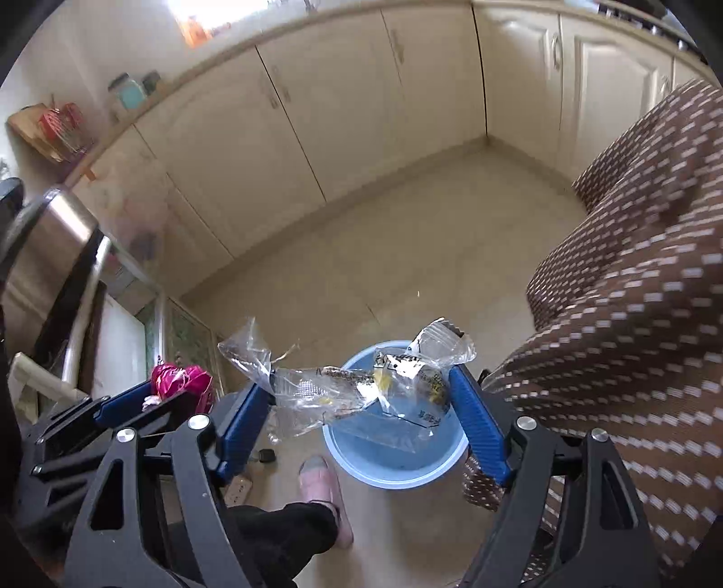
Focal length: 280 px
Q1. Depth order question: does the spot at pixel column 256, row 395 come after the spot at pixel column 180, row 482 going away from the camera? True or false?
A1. True

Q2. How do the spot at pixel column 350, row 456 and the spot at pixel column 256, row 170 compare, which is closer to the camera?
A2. The spot at pixel column 350, row 456

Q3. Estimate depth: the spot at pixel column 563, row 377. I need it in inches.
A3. 5.5 inches

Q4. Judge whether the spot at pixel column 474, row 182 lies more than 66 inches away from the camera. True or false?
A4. False

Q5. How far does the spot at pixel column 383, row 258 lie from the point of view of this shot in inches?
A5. 36.5 inches

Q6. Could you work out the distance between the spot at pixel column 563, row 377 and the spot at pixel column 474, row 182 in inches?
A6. 42.9 inches

